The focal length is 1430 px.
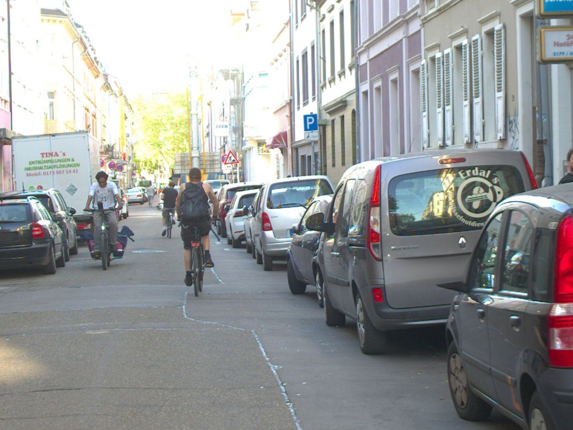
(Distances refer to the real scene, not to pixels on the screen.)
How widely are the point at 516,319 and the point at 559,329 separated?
808 mm

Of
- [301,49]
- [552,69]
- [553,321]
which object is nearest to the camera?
[553,321]

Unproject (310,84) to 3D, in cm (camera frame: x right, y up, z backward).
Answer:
(101, 552, -6068)

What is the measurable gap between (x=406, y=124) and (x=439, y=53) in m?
4.77

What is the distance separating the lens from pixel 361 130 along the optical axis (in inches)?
1702

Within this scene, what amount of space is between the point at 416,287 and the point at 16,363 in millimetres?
3601

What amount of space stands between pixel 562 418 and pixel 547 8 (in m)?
14.8

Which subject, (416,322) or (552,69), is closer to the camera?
(416,322)

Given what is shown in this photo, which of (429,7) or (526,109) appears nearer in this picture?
(526,109)

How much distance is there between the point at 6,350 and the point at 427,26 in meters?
19.6

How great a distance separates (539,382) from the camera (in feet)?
24.2

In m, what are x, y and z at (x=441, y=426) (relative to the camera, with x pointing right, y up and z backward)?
(1.00, -1.35, -9.26)

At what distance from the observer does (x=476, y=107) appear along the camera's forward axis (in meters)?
26.6

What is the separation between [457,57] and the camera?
27.9 m

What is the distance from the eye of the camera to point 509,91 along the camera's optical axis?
24.3 meters

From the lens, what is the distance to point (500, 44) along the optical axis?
24.3 meters

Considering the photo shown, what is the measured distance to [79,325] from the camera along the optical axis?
15.7 m

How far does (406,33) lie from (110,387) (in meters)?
24.2

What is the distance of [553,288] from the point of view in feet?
23.4

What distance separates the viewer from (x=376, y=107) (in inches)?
1585

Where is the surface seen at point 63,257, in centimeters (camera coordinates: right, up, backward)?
(-406, -77, -2597)

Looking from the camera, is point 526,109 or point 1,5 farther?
point 1,5

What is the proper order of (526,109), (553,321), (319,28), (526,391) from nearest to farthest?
1. (553,321)
2. (526,391)
3. (526,109)
4. (319,28)
